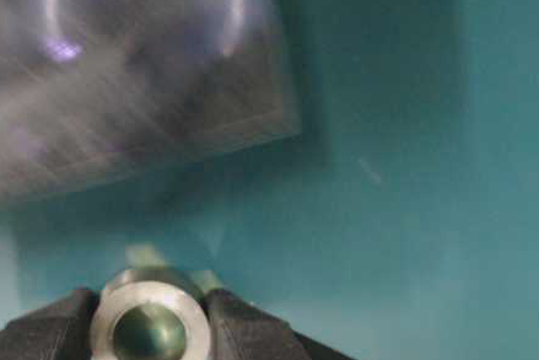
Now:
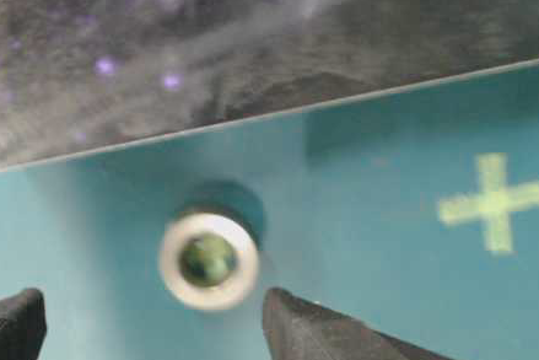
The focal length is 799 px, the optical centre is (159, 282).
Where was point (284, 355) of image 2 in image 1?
on the gripper
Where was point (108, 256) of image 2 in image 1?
out of view
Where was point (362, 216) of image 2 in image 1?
hidden
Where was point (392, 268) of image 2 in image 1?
out of view
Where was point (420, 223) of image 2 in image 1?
hidden
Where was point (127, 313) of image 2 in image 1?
out of view
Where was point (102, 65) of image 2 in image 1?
out of view
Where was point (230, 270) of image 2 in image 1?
out of view
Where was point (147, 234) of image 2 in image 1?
out of view
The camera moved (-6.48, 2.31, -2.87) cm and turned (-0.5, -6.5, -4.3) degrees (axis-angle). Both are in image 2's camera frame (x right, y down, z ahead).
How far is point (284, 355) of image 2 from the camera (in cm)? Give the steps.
Same point in image 1: it moves with the camera, so can't triangulate
Depth by eye ≈ 14.0 cm
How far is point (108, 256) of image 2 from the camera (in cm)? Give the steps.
Same point in image 1: out of view, so can't triangulate
Depth by eye ≈ 21.5 cm
